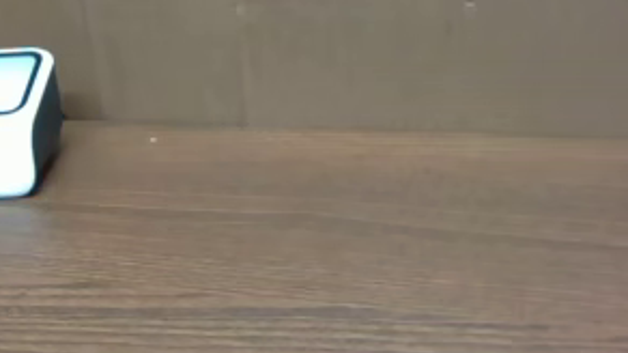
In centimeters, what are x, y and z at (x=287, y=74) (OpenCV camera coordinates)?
(-2.6, -9.2, 62.6)

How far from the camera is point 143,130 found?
2.127 ft

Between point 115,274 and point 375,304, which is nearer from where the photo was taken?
point 375,304

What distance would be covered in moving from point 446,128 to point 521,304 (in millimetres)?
242

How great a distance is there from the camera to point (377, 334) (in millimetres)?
390

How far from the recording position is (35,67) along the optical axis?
0.563 metres

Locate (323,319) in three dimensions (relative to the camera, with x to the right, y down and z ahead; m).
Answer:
(0.004, 0.081, 0.401)

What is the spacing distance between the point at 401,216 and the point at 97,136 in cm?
30.5

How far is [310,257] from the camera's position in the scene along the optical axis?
0.459 meters

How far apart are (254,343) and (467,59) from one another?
0.324 meters

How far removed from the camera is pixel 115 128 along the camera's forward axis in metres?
0.656

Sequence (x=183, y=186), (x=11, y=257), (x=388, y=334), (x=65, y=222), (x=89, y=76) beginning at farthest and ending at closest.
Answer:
1. (x=89, y=76)
2. (x=183, y=186)
3. (x=65, y=222)
4. (x=11, y=257)
5. (x=388, y=334)

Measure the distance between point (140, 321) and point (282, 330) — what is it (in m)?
0.083

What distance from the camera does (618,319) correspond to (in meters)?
0.402

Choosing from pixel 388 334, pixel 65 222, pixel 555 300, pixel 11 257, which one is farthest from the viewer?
pixel 65 222

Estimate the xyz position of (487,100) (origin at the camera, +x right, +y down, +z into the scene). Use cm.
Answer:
(14.4, -6.5, 60.9)

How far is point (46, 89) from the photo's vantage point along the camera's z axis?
1.812 ft

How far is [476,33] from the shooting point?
584mm

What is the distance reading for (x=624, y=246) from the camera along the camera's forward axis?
0.464 meters

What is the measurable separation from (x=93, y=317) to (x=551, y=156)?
0.378 metres

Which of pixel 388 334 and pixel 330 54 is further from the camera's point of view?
pixel 330 54

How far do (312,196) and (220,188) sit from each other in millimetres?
73
